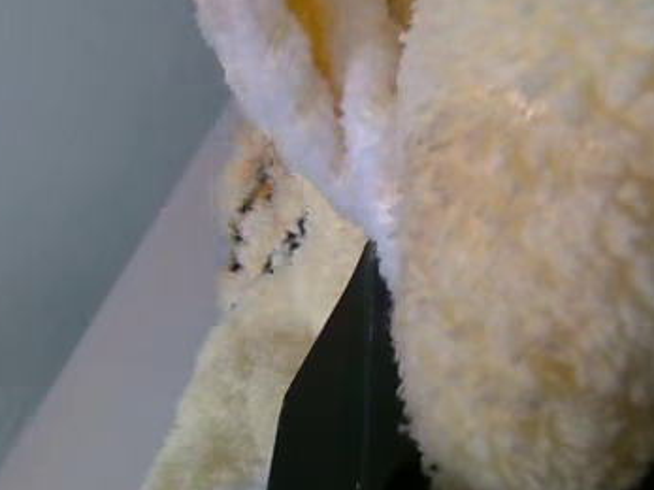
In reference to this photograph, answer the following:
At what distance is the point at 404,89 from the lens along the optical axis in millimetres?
62

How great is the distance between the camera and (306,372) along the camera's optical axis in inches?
2.67

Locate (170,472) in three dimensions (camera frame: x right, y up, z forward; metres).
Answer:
(-0.021, -0.031, 0.107)

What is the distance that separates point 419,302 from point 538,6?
0.025 metres

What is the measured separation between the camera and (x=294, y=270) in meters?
0.118

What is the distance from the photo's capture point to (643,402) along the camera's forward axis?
0.182 ft

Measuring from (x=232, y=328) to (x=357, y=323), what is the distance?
0.062m

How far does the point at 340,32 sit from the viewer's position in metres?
0.071

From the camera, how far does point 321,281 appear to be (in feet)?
0.359

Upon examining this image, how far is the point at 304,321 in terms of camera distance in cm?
11.2

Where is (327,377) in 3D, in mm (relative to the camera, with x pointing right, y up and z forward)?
(0, -11, 65)

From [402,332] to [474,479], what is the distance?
0.013 m

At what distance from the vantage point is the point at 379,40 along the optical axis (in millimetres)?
69

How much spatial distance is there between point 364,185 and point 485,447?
0.025 meters

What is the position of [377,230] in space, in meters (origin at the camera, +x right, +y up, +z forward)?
(0.005, 0.001, 0.067)

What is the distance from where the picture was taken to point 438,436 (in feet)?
0.193
